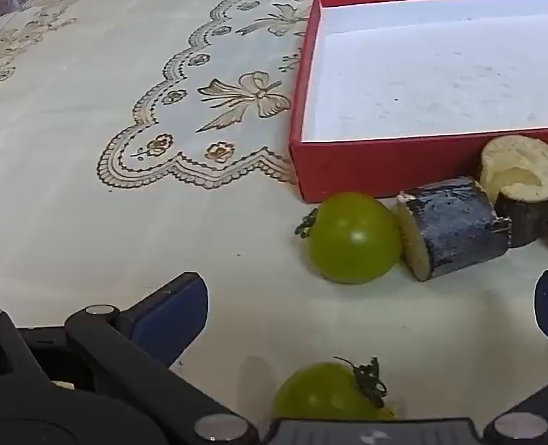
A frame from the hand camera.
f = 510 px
camera depth of the surface at [59, 341] ... 9.4 centimetres
additional distance the surface at [174, 5] beyond the surface at [198, 82] ... 13.1 centimetres
closest between the surface at [179, 332] and the surface at [446, 76] ... the surface at [179, 332]
deeper of the surface at [94, 22] and the surface at [310, 358] ... the surface at [94, 22]
